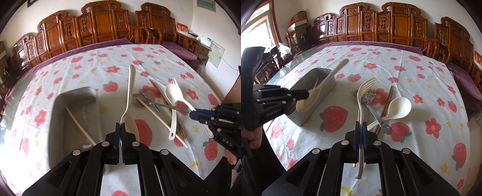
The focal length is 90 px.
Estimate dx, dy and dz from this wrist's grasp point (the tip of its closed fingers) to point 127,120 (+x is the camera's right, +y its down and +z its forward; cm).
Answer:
(1.1, -0.7, 1.0)

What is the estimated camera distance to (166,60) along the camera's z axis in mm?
419

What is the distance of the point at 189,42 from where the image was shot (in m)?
0.824

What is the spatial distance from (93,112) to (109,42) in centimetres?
102.9

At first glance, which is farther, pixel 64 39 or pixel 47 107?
pixel 64 39

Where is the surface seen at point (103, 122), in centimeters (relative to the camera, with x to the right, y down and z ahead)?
(-4.3, 4.9, 22.2)

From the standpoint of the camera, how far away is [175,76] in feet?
1.083

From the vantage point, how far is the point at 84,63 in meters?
0.418

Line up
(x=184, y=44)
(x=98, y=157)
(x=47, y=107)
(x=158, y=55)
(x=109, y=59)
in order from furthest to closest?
(x=184, y=44) → (x=158, y=55) → (x=109, y=59) → (x=47, y=107) → (x=98, y=157)

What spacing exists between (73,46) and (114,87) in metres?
1.119

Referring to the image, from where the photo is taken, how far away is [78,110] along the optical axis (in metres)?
0.243

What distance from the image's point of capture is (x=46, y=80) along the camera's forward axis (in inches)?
14.27

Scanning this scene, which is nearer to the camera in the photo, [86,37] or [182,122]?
[182,122]

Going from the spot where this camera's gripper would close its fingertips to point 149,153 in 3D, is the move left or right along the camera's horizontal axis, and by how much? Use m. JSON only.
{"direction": "right", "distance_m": 0.023}

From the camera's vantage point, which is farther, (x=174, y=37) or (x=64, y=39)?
(x=174, y=37)

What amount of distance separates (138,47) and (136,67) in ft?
0.959

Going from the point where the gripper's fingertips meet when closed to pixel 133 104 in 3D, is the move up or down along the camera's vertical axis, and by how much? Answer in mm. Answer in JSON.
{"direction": "up", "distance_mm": 31}

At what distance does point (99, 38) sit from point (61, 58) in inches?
20.91

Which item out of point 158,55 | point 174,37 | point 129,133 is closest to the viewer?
point 129,133

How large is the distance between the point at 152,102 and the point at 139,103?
3.8cm

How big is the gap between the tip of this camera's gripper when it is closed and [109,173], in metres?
0.113

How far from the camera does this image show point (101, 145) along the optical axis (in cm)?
7.5

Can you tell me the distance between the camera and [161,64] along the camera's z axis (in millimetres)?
387

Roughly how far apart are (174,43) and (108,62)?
128.5cm

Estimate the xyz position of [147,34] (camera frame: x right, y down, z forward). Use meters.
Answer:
(0.226, -0.577, 0.598)

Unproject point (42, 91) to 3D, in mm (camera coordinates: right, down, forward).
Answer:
(-359, -49, 310)

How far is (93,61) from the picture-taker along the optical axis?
419mm
